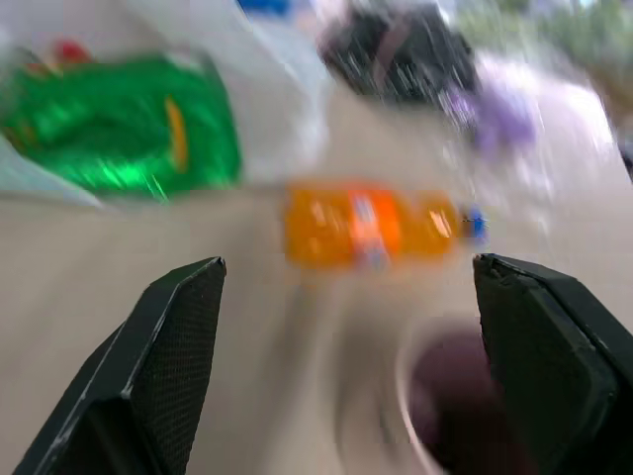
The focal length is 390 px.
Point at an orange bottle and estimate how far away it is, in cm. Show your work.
Pixel: (359, 225)
Edges: (384, 189), (384, 264)
Size in pixels = 264 − 189 = 75 px
Physical size ≈ 5.5 cm
Distance from the camera = focal length × physical size / size in pixels = 390 × 5.5 / 75 = 28.6 cm
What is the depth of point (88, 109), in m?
0.263
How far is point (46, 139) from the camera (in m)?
0.259
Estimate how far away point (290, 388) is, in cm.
22.9
